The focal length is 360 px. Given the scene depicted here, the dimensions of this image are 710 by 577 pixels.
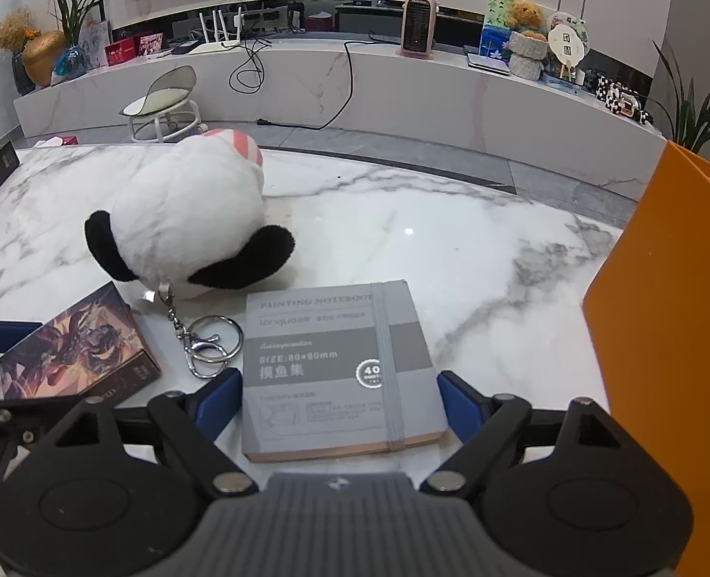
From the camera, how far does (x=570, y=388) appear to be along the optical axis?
160 mm

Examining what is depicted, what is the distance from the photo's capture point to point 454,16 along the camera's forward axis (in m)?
1.064

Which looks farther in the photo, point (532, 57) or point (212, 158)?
point (532, 57)

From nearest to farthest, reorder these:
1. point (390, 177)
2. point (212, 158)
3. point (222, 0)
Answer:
point (212, 158) < point (390, 177) < point (222, 0)

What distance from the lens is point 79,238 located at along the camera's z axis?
0.733 feet

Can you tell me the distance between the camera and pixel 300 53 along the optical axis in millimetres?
1052

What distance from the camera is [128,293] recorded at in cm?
18.9

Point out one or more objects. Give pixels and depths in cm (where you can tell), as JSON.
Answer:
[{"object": "panda plush", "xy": [187, 231], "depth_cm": 15.0}, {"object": "grey notebook", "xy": [335, 367], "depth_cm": 14.8}, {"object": "orange container", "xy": [667, 313]}]

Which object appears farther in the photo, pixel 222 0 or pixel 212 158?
pixel 222 0

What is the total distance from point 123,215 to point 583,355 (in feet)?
0.828

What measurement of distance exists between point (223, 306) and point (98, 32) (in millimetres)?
2117

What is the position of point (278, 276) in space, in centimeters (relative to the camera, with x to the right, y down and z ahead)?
(-4.3, -0.7, 20.4)

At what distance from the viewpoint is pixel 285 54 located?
3.488ft

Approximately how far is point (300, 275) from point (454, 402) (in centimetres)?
11.6

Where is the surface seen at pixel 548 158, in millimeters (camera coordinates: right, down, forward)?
(698, -467, 1120)

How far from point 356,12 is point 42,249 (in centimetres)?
142.9

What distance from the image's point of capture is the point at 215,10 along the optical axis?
1.109 meters

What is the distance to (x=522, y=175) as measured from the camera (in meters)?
1.110
